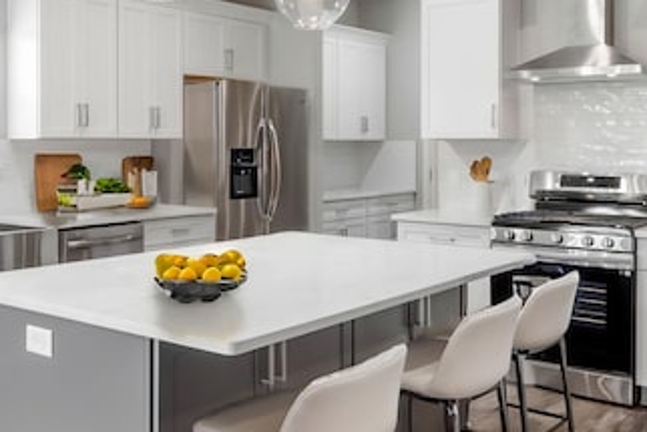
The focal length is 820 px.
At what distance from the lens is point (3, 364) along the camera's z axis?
2.54 metres

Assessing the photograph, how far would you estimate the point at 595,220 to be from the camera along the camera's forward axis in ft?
15.4

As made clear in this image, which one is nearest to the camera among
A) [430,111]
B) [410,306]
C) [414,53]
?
[410,306]

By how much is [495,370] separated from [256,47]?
4211 millimetres

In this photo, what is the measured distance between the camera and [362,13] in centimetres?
818

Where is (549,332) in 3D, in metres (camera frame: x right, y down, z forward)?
(0.88, 0.45, 3.37)

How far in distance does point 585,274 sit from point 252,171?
2.45 m

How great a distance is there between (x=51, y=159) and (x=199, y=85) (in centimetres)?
117

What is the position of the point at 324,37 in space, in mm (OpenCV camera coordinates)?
(6, -1541, 6926)

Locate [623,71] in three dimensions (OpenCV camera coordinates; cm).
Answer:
(166, -81, 464)

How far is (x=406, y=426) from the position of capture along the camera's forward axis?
3.27m

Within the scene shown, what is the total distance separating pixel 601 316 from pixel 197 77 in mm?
3150

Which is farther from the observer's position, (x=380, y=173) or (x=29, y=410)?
(x=380, y=173)

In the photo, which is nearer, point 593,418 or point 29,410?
point 29,410

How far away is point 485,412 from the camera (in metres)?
4.36

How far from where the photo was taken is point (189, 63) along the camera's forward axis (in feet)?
18.9

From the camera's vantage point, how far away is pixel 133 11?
5263mm

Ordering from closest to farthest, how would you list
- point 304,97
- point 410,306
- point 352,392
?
point 352,392 < point 410,306 < point 304,97

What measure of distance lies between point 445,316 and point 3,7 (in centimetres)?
326

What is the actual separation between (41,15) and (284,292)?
116 inches

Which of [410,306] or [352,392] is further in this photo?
[410,306]

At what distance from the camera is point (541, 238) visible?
15.5 feet

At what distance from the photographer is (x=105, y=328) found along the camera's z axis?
2229 millimetres
